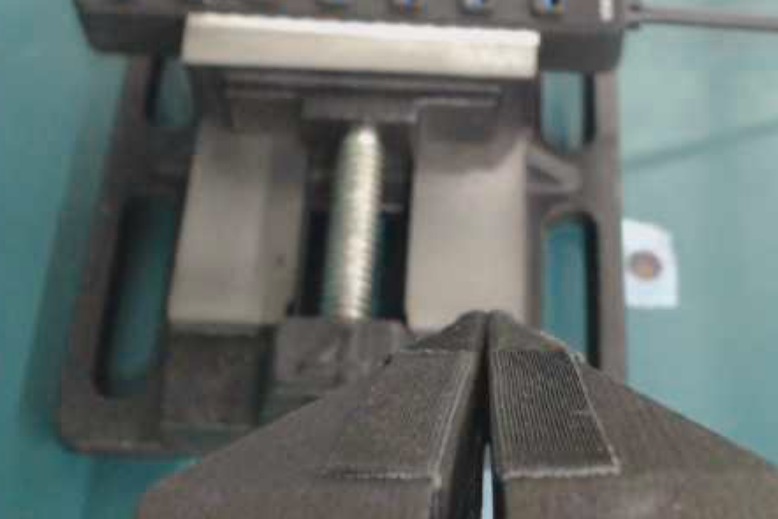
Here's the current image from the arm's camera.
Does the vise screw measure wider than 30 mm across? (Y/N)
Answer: N
